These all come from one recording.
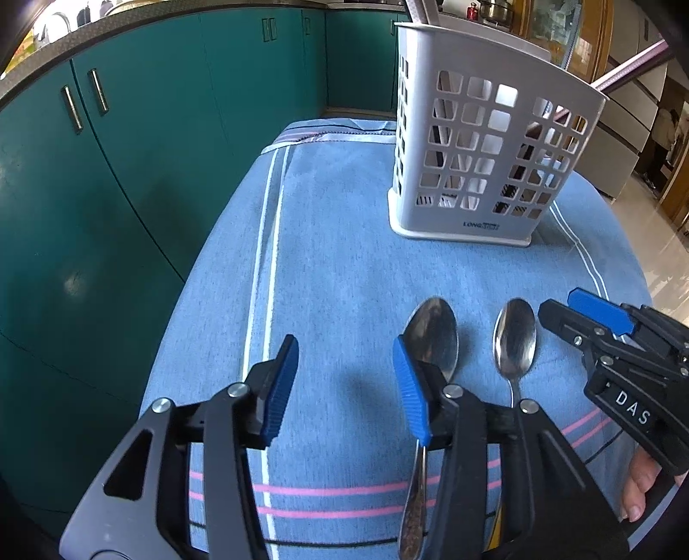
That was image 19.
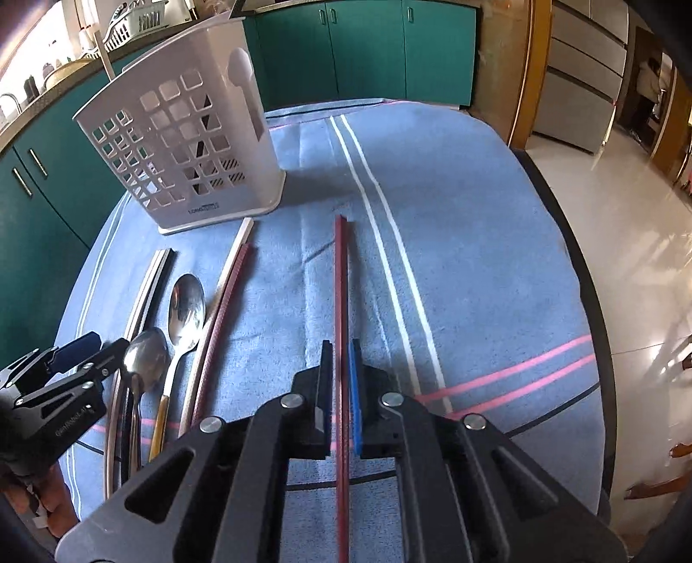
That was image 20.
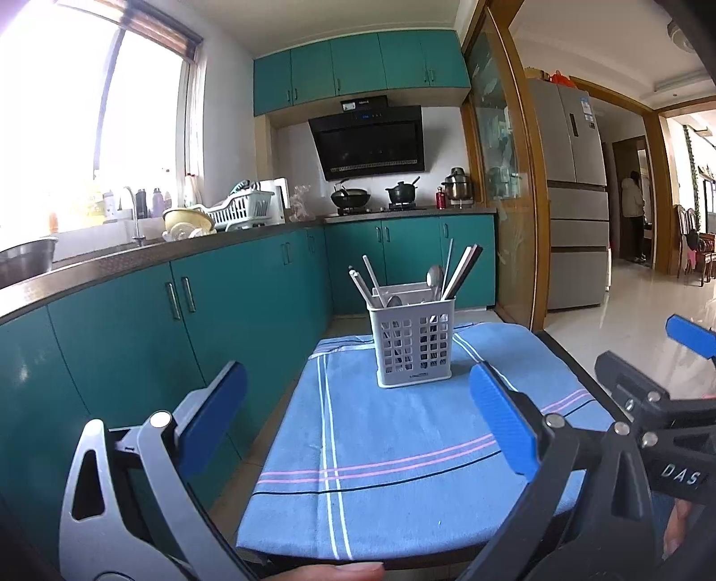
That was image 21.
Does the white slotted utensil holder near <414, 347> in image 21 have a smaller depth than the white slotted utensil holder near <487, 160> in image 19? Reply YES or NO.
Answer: NO
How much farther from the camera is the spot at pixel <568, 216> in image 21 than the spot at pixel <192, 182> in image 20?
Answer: 137.7 cm
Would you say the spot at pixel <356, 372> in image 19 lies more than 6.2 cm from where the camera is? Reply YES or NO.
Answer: YES
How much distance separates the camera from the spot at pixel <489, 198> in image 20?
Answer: 19.6 cm
